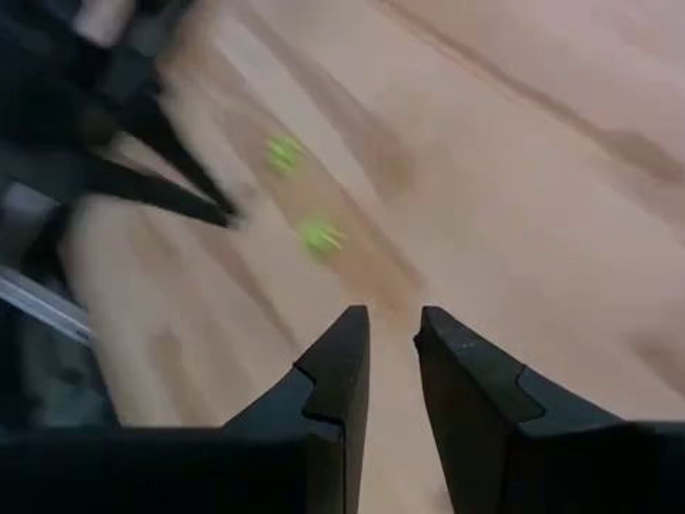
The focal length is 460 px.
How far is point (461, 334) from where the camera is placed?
0.295 ft

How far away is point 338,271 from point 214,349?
11.9 centimetres

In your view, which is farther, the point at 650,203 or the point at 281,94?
the point at 281,94

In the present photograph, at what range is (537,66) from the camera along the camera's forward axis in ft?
0.715

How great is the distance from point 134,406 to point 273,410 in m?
0.372

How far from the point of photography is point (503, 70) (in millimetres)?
228

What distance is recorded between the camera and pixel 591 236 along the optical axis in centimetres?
19.5

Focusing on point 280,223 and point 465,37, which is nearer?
point 465,37

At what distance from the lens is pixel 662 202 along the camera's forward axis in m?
0.180

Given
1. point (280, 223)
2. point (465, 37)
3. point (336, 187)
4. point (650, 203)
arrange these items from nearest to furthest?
1. point (650, 203)
2. point (465, 37)
3. point (336, 187)
4. point (280, 223)

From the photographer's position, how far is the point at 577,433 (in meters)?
0.052

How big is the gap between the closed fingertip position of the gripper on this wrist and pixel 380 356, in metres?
0.146

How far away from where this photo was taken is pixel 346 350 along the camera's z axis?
0.082 m

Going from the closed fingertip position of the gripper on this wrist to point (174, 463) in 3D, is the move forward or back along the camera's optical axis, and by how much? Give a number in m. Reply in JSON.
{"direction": "back", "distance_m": 0.074}

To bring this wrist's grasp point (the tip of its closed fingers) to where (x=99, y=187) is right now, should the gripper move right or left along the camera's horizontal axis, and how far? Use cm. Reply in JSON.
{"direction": "left", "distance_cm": 11.9}

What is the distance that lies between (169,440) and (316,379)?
0.037 metres

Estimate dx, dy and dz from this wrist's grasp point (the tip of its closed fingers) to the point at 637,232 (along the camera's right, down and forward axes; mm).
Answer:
(106, -29, 76)

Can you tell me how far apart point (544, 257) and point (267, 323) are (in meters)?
0.176

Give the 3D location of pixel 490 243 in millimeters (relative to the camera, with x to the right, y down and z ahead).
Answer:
(71, -6, 221)

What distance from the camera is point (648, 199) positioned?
18.3 cm

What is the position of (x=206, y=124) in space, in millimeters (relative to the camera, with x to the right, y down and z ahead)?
(-107, -104, 372)

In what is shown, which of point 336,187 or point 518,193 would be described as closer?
point 518,193

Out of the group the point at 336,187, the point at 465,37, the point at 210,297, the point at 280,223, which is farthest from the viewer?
the point at 210,297

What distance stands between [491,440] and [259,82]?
325 millimetres

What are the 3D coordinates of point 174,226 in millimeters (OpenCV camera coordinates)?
(-135, -25, 381)

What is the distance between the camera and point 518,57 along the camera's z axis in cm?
22.4
